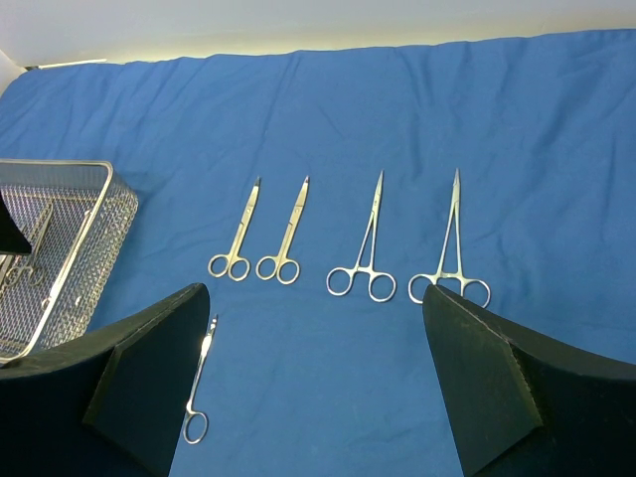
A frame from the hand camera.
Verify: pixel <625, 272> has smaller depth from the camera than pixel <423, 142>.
yes
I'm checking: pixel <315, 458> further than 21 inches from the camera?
no
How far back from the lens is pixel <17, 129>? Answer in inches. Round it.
roughly 27 inches
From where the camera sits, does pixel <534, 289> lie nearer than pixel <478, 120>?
yes
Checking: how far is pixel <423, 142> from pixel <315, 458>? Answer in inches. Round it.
roughly 14 inches
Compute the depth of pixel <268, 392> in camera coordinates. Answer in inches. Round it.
roughly 15 inches
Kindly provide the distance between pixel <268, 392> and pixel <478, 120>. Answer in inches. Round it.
roughly 15 inches
